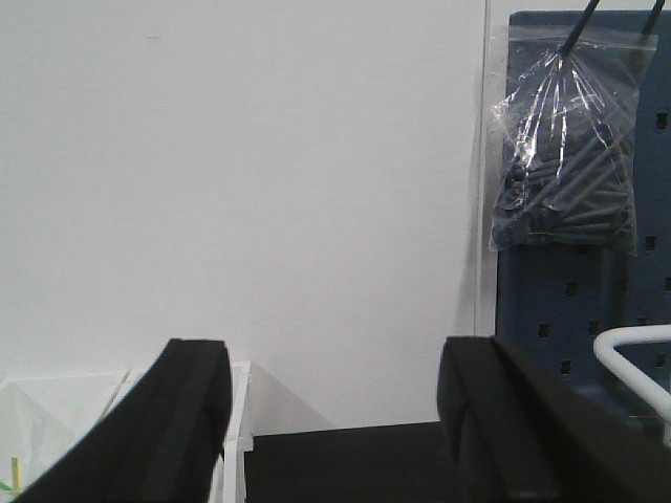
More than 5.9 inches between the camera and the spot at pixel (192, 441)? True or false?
False
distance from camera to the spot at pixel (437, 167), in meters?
Looks like 0.685 meters.
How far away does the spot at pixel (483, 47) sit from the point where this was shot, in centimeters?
I'd estimate 65.6 centimeters.
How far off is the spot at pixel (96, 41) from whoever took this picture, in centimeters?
I'd say 61.0 centimeters.
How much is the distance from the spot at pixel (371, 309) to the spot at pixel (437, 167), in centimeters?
21.3 centimeters or so.
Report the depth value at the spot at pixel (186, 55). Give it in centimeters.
That's 62.3 centimeters.
